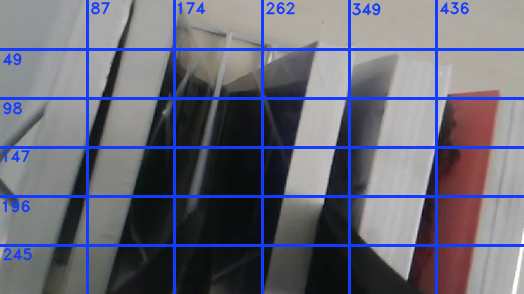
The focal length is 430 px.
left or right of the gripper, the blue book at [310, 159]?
right

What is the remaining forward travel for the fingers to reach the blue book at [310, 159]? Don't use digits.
one centimetre

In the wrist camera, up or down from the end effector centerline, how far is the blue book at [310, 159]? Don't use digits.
up: two centimetres

